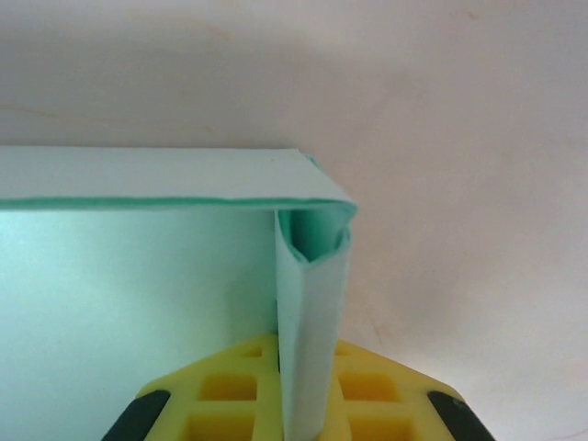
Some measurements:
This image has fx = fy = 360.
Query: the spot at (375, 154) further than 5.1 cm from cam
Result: yes
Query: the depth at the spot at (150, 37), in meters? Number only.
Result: 0.062
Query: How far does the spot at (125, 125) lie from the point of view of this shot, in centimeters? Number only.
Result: 6.7
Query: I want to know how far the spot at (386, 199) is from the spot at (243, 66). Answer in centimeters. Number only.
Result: 4.3
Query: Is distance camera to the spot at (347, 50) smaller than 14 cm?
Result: yes
